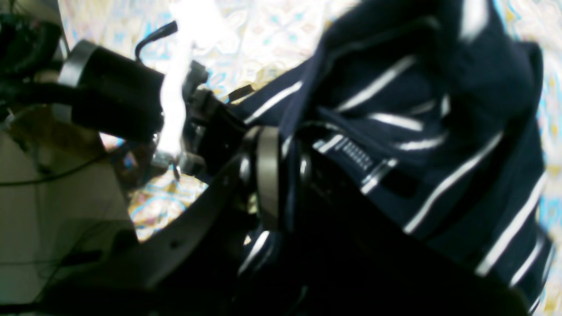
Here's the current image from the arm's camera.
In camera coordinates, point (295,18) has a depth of 11.4 in.
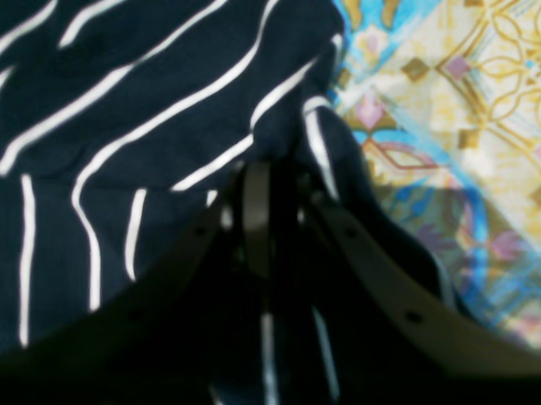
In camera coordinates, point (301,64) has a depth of 4.3 in.
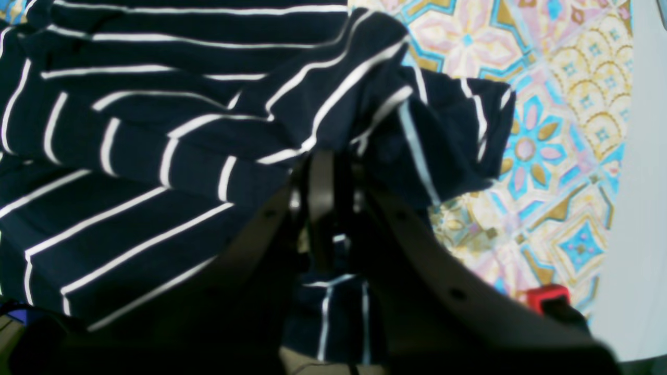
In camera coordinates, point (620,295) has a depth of 9.2 in.
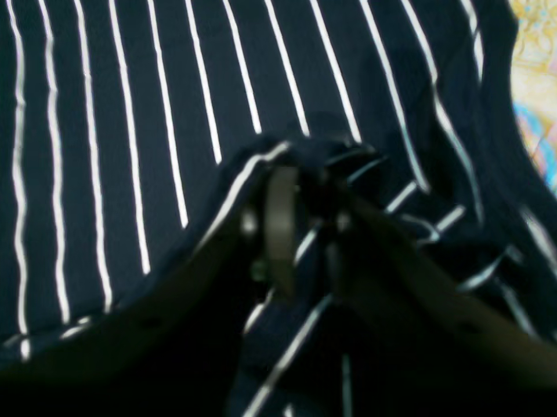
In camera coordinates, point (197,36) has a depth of 8.7 in.
